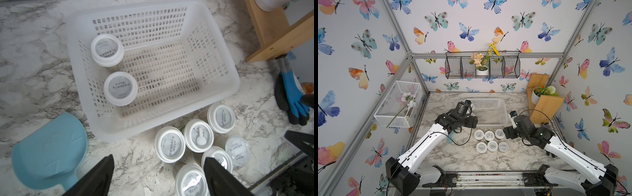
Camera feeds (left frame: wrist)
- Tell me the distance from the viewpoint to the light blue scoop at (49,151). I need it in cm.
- 25.5 centimeters
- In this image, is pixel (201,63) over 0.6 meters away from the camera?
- no
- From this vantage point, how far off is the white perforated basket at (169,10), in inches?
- 11.4 inches
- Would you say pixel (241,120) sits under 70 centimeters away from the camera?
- yes
